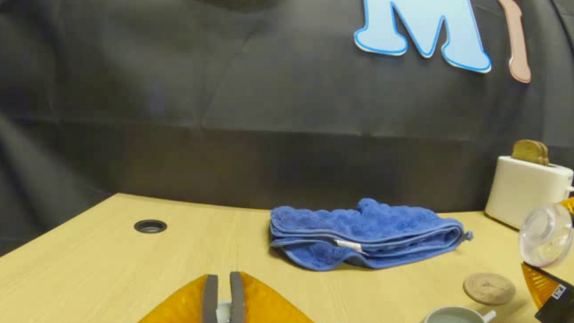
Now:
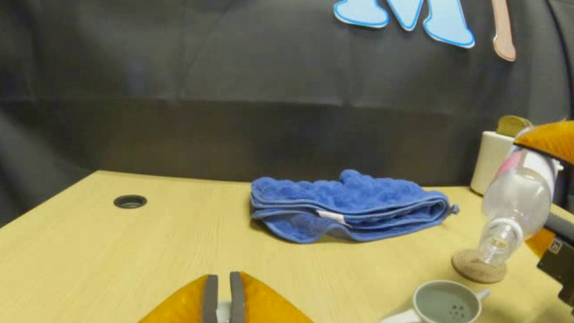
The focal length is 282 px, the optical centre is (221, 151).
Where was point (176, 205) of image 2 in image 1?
[196, 231]
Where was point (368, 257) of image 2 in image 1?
[383, 284]
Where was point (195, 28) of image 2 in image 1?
[218, 55]
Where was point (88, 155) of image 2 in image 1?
[109, 178]
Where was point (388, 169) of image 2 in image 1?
[405, 197]
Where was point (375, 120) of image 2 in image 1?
[393, 148]
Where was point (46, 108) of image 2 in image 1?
[68, 129]
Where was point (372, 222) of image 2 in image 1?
[388, 250]
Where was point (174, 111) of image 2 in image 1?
[196, 137]
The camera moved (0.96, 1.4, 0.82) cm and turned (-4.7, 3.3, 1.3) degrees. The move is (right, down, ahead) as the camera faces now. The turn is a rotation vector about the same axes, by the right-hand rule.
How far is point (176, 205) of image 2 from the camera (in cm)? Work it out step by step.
Same point in image 1: (196, 231)
Lens distortion: too large to triangulate
Depth ≈ 47.9 cm
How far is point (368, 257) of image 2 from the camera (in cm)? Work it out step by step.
Same point in image 1: (383, 284)
Lens distortion: too large to triangulate
Depth ≈ 31.2 cm
